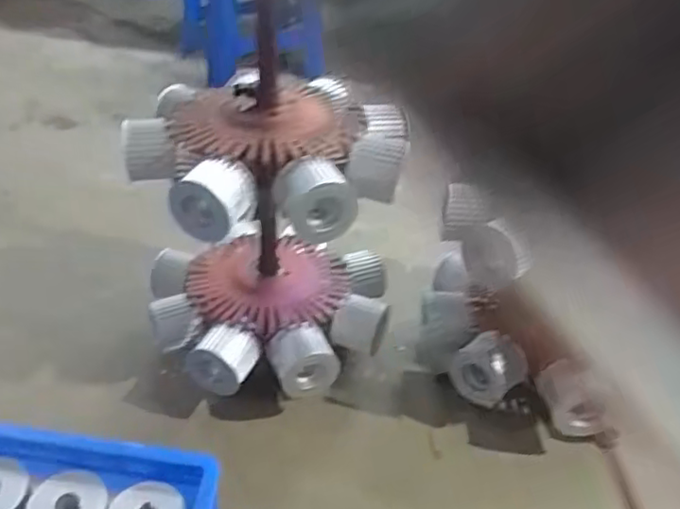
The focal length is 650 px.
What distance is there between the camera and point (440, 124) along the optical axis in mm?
1161

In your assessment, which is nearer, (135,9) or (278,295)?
(278,295)

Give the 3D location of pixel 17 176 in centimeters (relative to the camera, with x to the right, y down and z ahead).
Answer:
(-74.3, -18.2, 142.2)

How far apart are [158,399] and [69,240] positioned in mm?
488

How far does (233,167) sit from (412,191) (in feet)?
2.200

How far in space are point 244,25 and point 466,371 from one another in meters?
1.510

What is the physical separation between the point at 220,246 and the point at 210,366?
23.7 cm

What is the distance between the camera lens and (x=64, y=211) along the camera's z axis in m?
1.404

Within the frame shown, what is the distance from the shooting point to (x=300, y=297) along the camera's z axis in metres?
0.900

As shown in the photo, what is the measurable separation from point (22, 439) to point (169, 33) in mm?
1787

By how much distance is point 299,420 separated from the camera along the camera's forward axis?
872 millimetres

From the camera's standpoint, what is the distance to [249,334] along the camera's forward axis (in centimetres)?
82.4

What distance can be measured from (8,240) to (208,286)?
1.772ft

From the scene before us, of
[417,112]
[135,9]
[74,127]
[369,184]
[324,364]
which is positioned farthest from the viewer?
[135,9]

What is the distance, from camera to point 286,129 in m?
0.741

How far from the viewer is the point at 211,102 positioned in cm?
80.4

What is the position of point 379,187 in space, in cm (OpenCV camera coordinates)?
(4.3, -7.5, 73.2)

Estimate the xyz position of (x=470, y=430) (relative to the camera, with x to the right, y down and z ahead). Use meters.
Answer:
(0.170, 0.233, 0.871)

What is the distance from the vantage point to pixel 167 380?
911 mm

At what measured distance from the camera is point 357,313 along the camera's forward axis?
0.858 metres

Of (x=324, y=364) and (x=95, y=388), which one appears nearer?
(x=324, y=364)

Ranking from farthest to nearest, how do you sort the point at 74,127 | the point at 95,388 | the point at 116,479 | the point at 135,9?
1. the point at 135,9
2. the point at 74,127
3. the point at 95,388
4. the point at 116,479

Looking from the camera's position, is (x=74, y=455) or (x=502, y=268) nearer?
(x=74, y=455)
